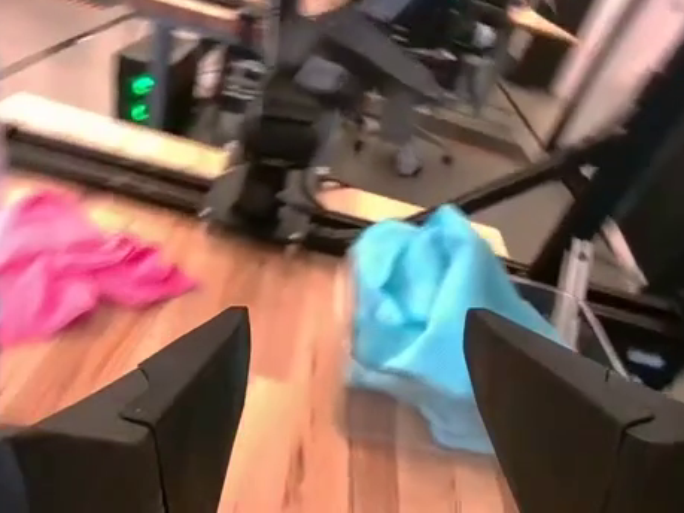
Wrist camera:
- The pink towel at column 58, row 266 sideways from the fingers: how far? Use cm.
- Left by 24.7 cm
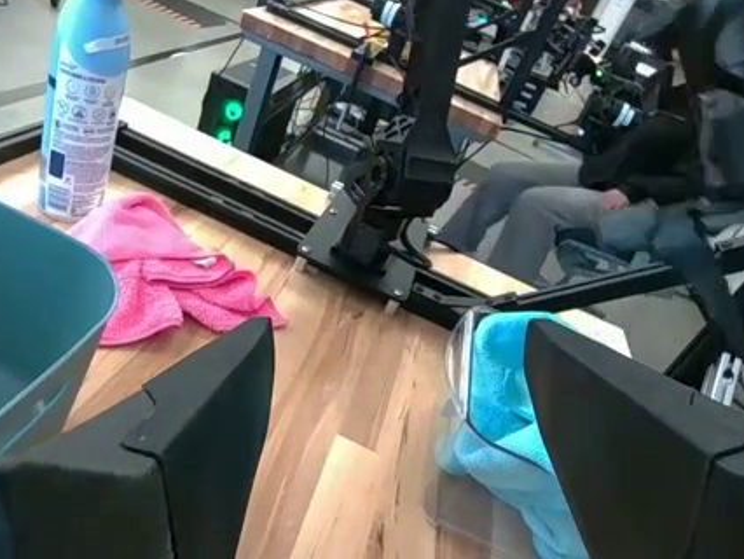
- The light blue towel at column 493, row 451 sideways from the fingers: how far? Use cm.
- Right by 7.9 cm
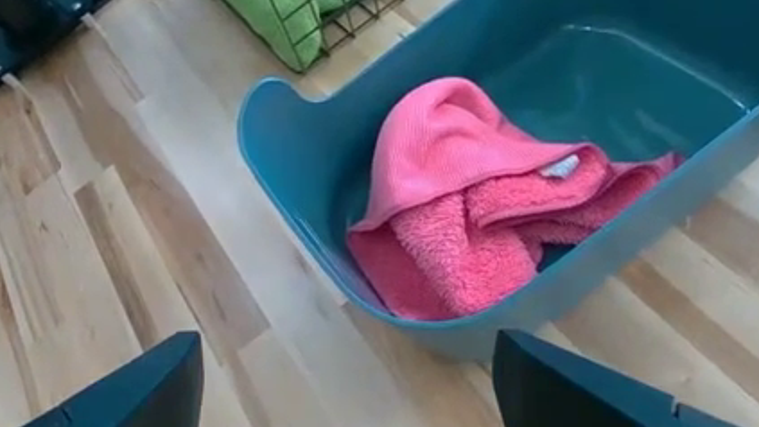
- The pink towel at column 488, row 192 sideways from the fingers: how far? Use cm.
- Right by 9.2 cm
